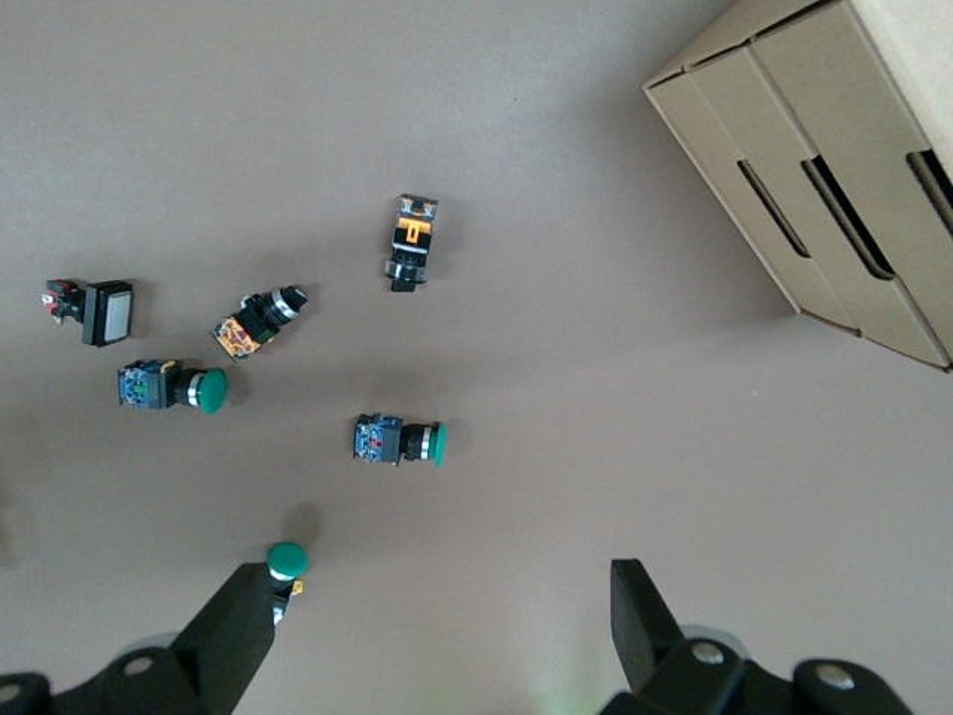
* **the cardboard box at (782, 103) along-axis distance ahead of gripper (cm):** 15.3
* **lateral correction for the cardboard box:** right
* **gripper-frame vertical shift to the cardboard box (cm; use signs: + is down):** -17.7
